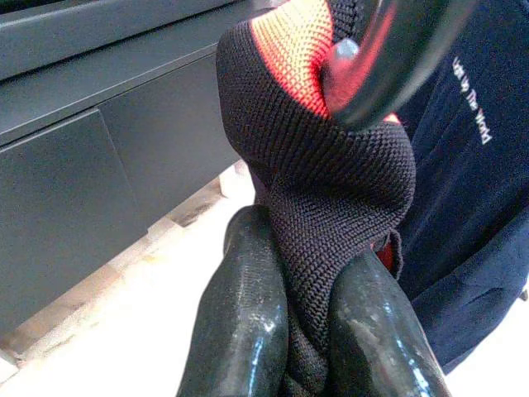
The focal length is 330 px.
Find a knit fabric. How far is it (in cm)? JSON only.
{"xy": [339, 185], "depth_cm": 6.4}
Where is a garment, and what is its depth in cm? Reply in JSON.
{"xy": [464, 229], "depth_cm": 29.0}
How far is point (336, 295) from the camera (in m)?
0.060
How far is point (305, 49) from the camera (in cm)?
6.1
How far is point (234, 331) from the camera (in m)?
0.053
